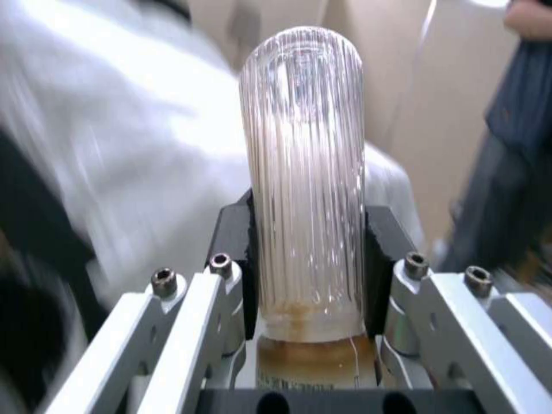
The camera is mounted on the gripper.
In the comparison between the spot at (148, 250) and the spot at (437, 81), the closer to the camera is the spot at (148, 250).
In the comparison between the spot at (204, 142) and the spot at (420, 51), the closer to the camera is the spot at (204, 142).
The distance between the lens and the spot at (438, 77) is ten feet.
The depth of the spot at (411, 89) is ten feet.
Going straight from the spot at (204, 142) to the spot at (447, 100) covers eleven feet.
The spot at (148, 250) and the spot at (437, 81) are eleven feet apart.
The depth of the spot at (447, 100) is ten feet.
